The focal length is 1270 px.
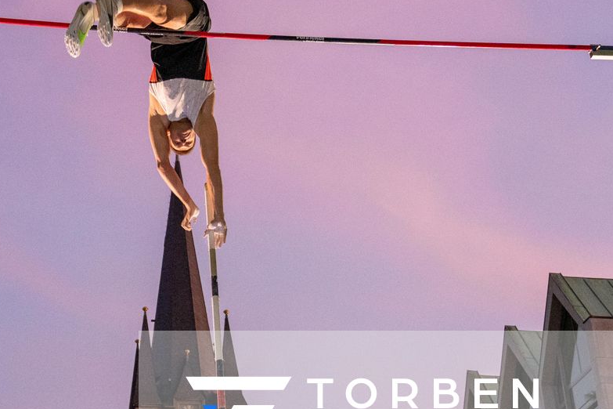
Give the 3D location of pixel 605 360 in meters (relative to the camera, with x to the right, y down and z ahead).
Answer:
(6.39, 3.38, 28.62)

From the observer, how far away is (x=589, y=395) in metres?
29.6

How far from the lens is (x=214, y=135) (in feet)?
25.0

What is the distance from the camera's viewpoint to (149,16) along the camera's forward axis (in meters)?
7.20

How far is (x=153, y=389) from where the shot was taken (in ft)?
230

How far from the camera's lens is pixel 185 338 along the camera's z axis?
72027mm

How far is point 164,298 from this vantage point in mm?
75356

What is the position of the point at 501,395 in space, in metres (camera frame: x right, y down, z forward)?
(5.14, 5.10, 35.04)

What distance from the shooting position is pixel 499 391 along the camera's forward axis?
116 feet

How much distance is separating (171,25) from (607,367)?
22.8m

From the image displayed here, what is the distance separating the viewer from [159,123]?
7.50m

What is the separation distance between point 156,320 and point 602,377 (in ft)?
160

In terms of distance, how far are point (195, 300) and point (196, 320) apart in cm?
143

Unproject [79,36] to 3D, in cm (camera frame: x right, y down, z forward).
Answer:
(-126, -94, 700)

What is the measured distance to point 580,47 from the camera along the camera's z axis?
10444 millimetres
